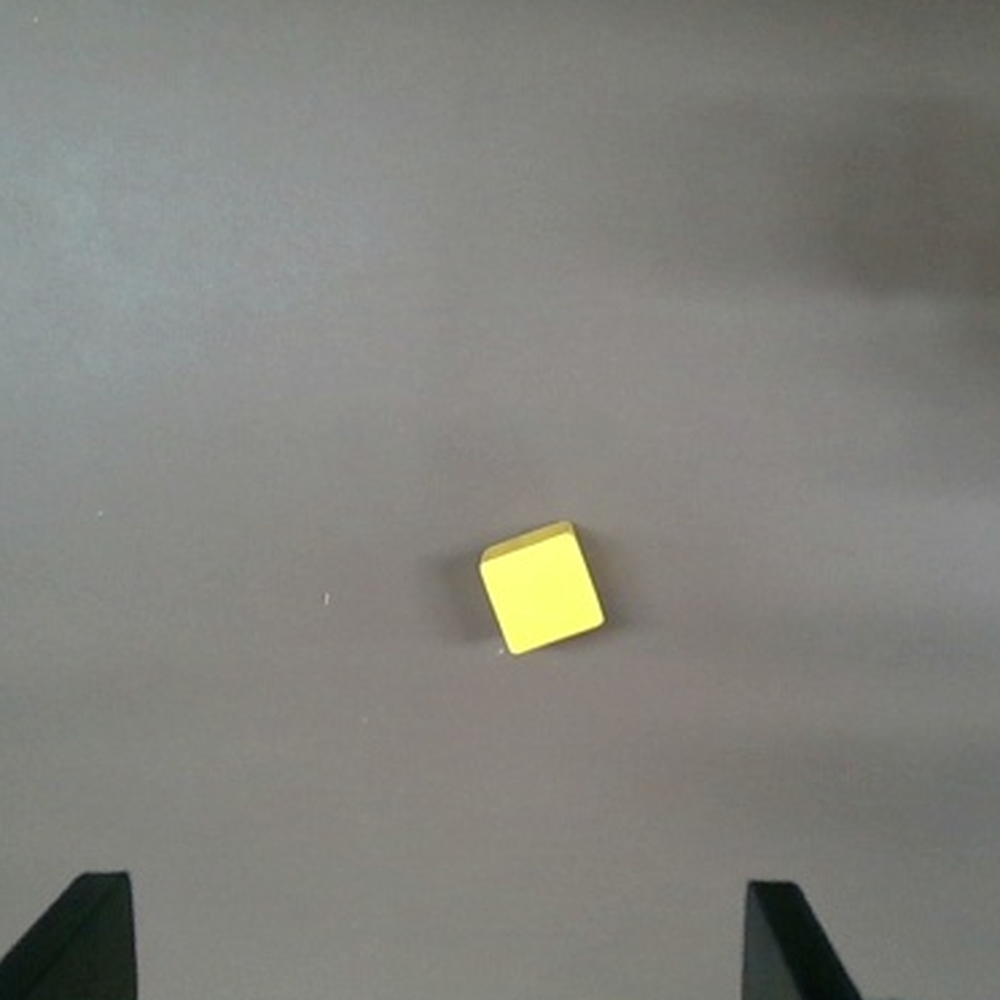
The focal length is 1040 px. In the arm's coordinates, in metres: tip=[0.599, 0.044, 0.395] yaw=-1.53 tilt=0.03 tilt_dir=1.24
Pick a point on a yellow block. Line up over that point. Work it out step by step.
Yellow block: at (541, 595)
Going straight down, the gripper lands at: (509, 576)
Error right in the image ≈ 0.016 m
Error up in the image ≈ -0.010 m
Image right, in the arm's axes = (cos(yaw), sin(yaw)) = (cos(-1.53), sin(-1.53)) = (0.041, -0.999)
Image up, in the arm's axes = (-sin(yaw), cos(yaw)) = (0.999, 0.041)
Move = error right × image right + error up × image up = 0.016 × (0.041, -0.999) + (-0.010) × (0.999, 0.041) = (-0.009, -0.016) m
Target = tip + move = (0.599, 0.044) + (-0.009, -0.016) = (0.590, 0.028) m
Length of the move = √((-0.009)² + (-0.016)²) = 0.018 m
Lined up before moving (within 0.02 m)? 0.018 < 0.02, so yes
